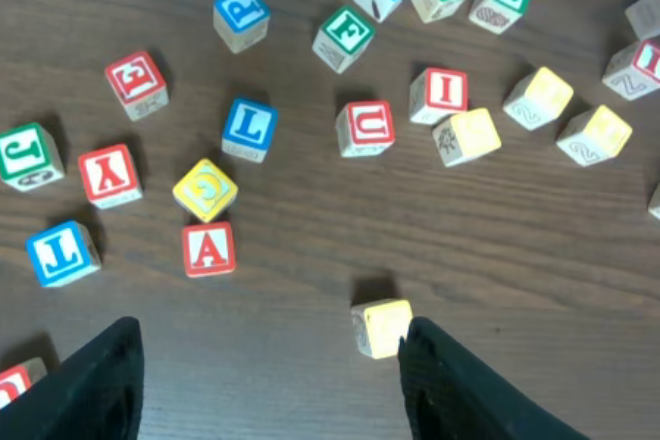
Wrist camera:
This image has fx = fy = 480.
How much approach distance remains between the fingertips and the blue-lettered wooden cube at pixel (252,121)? 22 cm.
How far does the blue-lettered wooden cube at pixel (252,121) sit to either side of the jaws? 1 cm left.
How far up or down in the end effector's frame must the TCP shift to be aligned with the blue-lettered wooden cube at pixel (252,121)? 3 cm down.
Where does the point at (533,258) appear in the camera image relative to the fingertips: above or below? Above.
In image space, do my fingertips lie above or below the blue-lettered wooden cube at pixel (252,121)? Below.
